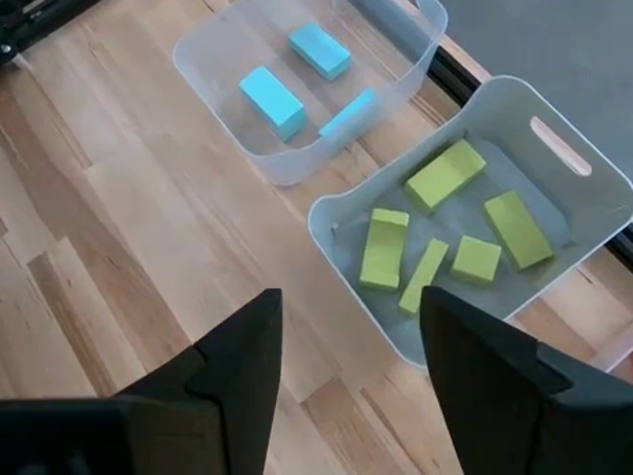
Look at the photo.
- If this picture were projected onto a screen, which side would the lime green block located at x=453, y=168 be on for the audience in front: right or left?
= right
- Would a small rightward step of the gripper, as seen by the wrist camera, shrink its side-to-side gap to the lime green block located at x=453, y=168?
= yes
